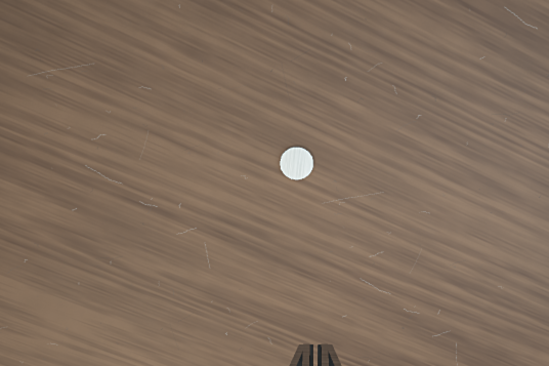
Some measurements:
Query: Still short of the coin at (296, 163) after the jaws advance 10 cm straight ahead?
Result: yes
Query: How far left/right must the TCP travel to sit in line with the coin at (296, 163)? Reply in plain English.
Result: The left/right gap between the gripper fingers and the coin at (296, 163) measures 1.4 cm to the left.
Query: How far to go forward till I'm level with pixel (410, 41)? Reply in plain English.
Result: Counting only the direction the gripper points, pixel (410, 41) is ahead of the jaw tips by 24.2 cm.
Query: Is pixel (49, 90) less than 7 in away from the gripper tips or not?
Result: no
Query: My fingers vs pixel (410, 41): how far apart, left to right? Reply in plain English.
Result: To be in line with pixel (410, 41), the fingertips should slide 6.5 cm to the right.
